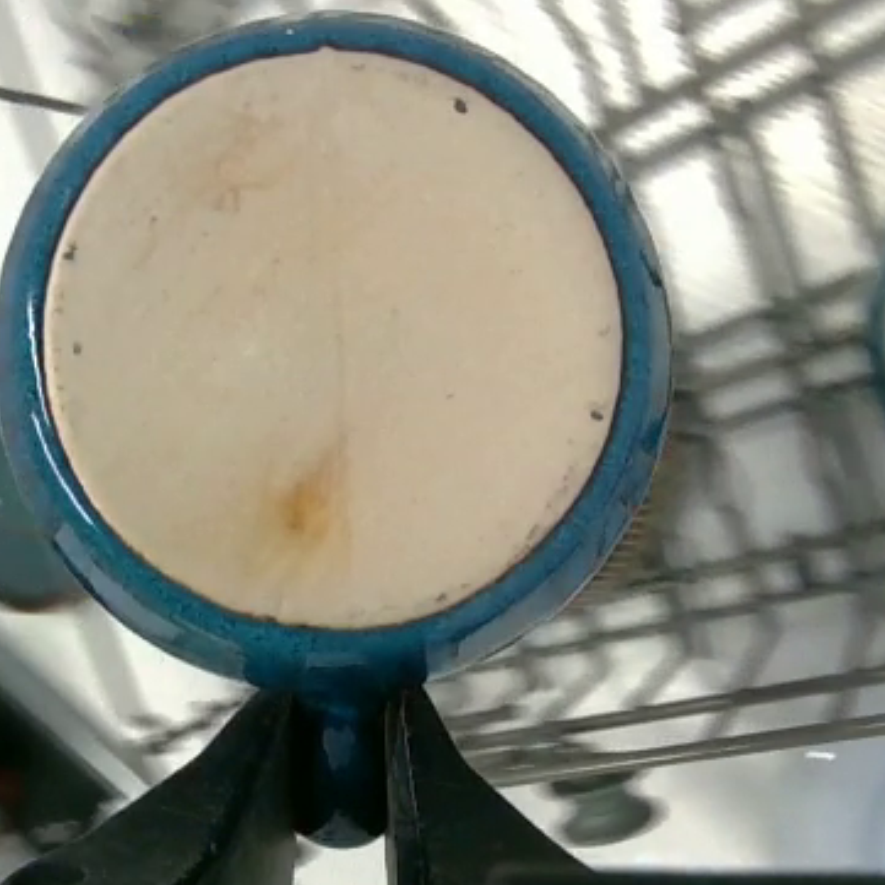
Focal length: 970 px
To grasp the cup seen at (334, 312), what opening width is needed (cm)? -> 7.6 centimetres.
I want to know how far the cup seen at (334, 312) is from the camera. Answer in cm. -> 10.4 centimetres.
